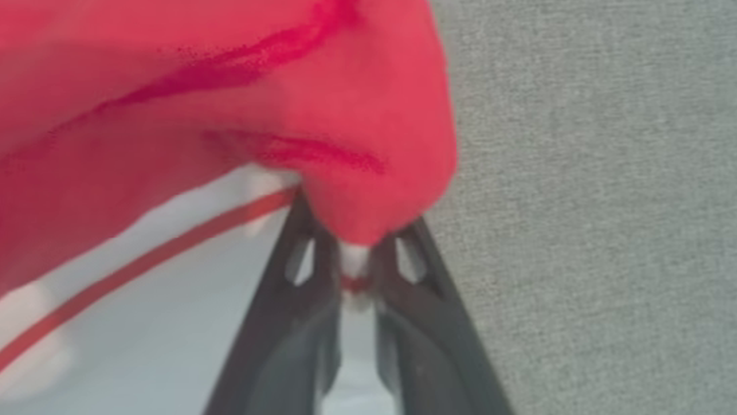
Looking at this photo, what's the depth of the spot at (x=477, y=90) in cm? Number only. 20.7
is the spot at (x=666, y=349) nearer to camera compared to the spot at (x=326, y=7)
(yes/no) no
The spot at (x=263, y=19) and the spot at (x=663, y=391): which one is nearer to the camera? spot at (x=263, y=19)
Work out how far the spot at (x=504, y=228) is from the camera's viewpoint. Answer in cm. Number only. 21.3
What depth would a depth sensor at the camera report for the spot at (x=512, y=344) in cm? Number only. 21.9
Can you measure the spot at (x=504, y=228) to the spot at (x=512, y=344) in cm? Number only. 3.7
